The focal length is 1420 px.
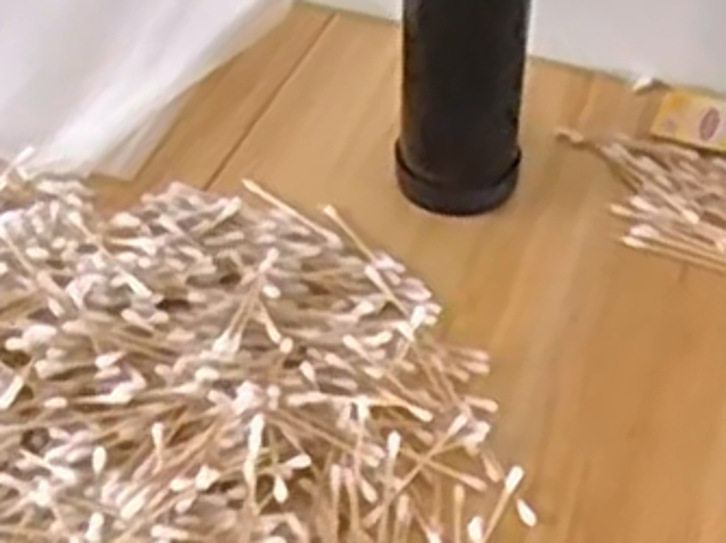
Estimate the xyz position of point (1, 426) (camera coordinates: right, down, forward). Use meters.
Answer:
(-0.154, 0.065, 0.620)

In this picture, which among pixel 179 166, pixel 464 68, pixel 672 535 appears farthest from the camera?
pixel 179 166

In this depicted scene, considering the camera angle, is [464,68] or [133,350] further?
[464,68]

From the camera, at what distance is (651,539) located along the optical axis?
617mm

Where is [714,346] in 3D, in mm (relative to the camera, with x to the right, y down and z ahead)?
(168, 36, 678)

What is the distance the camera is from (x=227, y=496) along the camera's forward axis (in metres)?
0.610

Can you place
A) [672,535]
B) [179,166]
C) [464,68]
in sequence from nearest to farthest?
[672,535]
[464,68]
[179,166]

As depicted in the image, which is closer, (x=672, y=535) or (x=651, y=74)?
(x=672, y=535)

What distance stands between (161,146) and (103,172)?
1.46 inches

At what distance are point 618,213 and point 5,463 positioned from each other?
13.11 inches

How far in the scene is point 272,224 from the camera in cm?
72.9

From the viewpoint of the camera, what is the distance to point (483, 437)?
0.651 m

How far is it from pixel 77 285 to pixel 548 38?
1.078 ft

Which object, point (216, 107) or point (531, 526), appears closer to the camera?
point (531, 526)

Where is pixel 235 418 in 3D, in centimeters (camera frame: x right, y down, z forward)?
(-5.4, 6.2, 61.9)

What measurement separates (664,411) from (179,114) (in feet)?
1.040

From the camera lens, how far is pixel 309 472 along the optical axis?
625 millimetres

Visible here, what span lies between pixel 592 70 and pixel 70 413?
0.376 m

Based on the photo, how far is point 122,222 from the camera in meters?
0.687

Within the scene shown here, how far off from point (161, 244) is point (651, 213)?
0.839ft

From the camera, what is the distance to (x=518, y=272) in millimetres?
712

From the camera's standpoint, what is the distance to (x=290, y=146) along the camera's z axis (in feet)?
2.576

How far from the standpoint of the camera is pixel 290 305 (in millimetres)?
676
